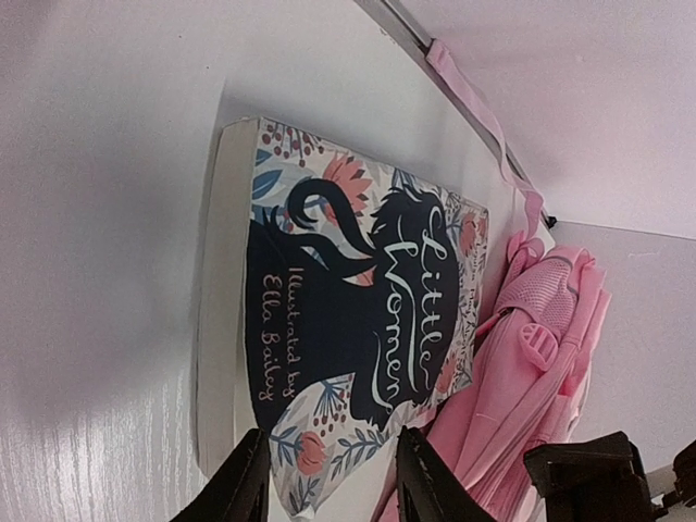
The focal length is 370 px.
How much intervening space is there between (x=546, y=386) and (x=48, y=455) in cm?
31.6

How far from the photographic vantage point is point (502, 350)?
278 millimetres

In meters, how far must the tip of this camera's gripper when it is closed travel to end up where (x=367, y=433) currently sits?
0.065

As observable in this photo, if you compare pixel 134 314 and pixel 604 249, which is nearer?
pixel 134 314

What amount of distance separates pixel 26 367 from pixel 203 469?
78 millimetres

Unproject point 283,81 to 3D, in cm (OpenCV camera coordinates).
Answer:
(-2.1, -6.7, 13.1)

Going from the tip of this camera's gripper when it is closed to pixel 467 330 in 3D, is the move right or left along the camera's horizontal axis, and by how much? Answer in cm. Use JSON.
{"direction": "right", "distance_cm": 8.7}

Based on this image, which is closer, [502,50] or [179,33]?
[179,33]

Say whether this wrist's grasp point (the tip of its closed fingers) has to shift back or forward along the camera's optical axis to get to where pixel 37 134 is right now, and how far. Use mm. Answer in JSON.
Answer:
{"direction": "back", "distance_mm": 22}

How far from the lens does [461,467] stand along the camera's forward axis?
22.8 centimetres

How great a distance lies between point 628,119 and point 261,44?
32.6cm

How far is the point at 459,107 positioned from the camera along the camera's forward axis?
25.9cm

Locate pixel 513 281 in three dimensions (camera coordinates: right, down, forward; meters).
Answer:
(0.174, 0.027, 0.341)

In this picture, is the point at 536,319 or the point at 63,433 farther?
the point at 536,319

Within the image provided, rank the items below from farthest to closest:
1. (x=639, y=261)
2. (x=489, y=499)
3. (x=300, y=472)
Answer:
(x=639, y=261)
(x=489, y=499)
(x=300, y=472)

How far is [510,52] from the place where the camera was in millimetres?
229

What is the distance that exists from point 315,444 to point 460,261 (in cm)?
14.4

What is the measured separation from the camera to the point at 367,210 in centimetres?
14.3

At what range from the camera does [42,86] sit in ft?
0.228

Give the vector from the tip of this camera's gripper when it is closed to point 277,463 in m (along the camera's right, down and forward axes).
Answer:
(-0.020, 0.016, 0.012)

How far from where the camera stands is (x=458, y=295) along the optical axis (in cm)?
22.0

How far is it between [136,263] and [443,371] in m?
0.187

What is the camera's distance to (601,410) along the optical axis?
21.94 inches

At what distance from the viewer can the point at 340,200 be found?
0.428ft

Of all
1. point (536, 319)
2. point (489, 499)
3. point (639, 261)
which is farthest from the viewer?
point (639, 261)

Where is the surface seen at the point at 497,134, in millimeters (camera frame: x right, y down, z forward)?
(152, -115, 320)
